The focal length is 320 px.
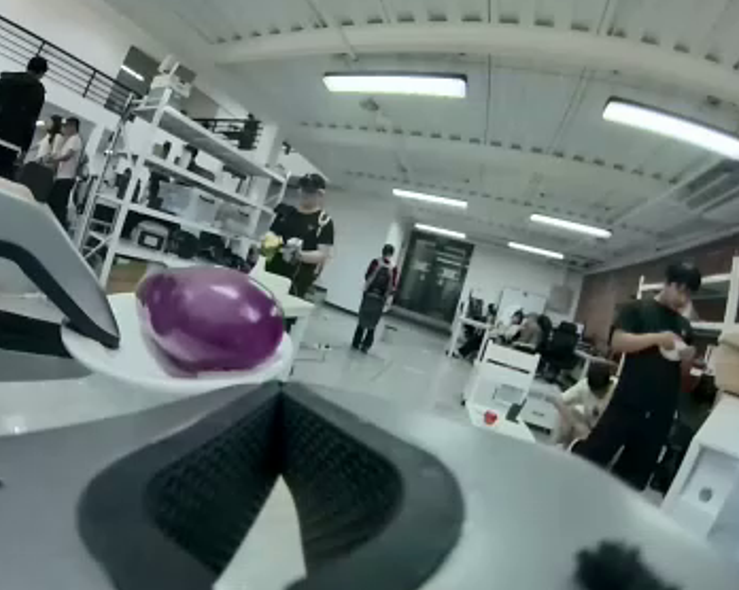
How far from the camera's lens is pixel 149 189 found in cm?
221.3

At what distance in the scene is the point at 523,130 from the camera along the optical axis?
284.3cm

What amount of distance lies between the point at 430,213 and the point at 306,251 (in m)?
2.907

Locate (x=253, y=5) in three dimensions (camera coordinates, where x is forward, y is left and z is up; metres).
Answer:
(1.694, 0.775, 2.181)

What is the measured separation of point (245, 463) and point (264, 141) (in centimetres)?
414.4

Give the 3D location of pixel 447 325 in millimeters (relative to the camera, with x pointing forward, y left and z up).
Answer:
(4824, -1116, -454)

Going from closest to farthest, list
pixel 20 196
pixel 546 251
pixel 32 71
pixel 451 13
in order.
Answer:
pixel 20 196
pixel 32 71
pixel 451 13
pixel 546 251

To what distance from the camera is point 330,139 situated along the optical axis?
12.104ft

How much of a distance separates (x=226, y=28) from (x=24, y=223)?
10.289ft

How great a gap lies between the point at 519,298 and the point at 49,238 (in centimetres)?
530.9

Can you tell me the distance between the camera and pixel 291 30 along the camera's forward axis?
1.998m

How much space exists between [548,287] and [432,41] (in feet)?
13.194

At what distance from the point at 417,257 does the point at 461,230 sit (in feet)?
2.477

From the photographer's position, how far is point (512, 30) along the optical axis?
1.610 meters

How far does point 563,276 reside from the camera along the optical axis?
470.0 centimetres

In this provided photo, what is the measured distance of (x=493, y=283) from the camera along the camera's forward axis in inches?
191.80

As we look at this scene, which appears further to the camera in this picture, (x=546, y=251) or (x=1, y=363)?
(x=546, y=251)

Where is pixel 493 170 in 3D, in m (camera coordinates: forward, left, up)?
(3.691, -1.543, 1.415)

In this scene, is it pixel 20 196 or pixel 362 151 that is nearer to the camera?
pixel 20 196

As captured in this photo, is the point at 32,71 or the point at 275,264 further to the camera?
the point at 275,264

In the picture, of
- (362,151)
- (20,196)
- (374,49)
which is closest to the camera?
(20,196)

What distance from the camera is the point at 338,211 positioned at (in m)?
4.513

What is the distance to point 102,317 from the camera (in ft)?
0.420
